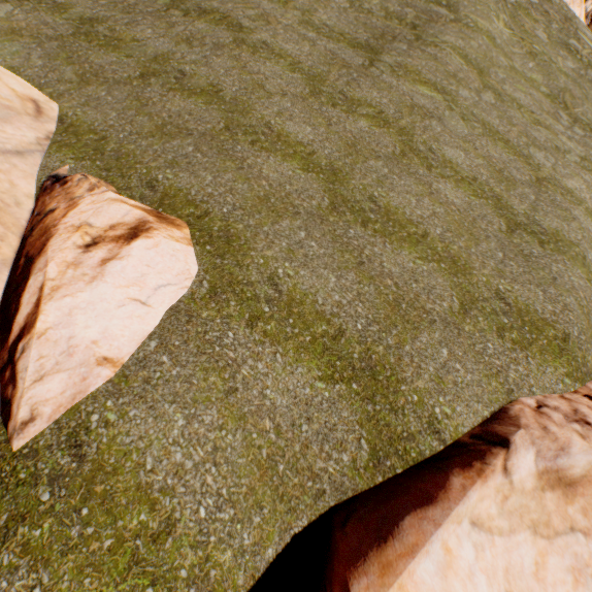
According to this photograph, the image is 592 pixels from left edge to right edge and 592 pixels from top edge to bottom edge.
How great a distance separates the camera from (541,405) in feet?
15.9

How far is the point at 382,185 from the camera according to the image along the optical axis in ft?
23.5

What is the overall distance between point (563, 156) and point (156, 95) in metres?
12.4

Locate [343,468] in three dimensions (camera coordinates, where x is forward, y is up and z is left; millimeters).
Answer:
(4007, -2095, -584)

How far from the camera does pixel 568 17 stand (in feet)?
58.4

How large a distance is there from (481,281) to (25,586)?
721 cm

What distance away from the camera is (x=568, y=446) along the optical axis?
4.08m

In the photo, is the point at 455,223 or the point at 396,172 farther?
the point at 396,172

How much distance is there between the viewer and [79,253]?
14.1 feet

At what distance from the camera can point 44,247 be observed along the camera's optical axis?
4.41m

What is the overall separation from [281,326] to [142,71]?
7865 mm

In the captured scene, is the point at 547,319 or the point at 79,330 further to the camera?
the point at 547,319

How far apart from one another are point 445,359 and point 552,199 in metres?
6.81

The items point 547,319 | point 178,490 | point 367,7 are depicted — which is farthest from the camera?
point 367,7

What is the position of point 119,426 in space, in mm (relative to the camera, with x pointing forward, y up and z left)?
(3551, -1396, 1891)

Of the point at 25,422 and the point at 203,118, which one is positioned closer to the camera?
the point at 25,422

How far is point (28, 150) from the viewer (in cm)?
598

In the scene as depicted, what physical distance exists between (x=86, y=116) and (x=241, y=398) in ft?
23.0

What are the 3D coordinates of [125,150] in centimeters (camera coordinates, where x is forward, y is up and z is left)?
(646, 285, 333)

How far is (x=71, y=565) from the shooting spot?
288cm

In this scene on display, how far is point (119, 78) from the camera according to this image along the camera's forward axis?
8001 millimetres

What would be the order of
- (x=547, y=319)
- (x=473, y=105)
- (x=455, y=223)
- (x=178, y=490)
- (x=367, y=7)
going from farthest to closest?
(x=367, y=7) > (x=473, y=105) > (x=455, y=223) > (x=547, y=319) > (x=178, y=490)

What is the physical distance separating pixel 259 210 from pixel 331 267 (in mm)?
1686
